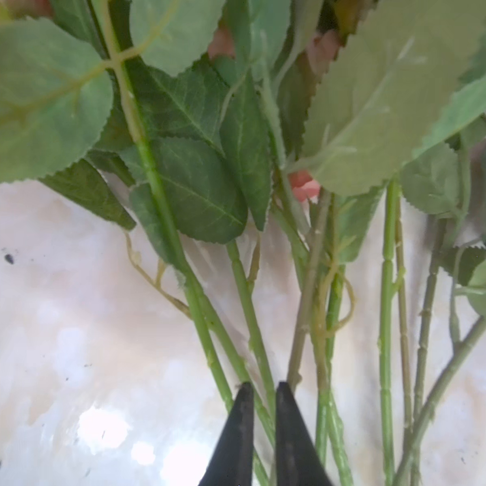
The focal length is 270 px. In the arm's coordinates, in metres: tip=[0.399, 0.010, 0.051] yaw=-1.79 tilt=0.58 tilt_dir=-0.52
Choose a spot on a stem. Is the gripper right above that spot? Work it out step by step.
Stem: at (250, 311)
Going straight down, the gripper lands at: (250, 359)
Error right in the picture ~ -0.001 m
Error up in the picture ~ 0.021 m
Picture right, in the arm's axes = (cos(yaw), sin(yaw)) = (cos(-1.79), sin(-1.79)) = (-0.217, -0.976)
Picture up, in the arm's axes = (-sin(yaw), cos(yaw)) = (0.976, -0.217)
Move = error right * picture right + error up * picture up = -0.001 * (-0.217, -0.976) + 0.021 * (0.976, -0.217) = (0.021, -0.004) m
Goal = tip + move = (0.399, 0.010) + (0.021, -0.004) = (0.420, 0.006) m
Distance to move = sqrt(0.021**2 + (-0.004)**2) = 0.021 m
Lined up (within 0.02 m)? 0.021 >= 0.02, so no
